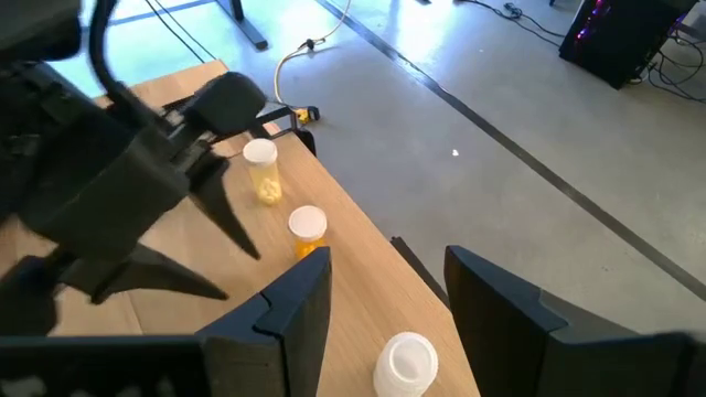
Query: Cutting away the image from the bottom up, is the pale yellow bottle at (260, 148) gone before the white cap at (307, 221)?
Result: no
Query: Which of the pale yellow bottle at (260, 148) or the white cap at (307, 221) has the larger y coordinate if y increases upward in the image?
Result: the pale yellow bottle
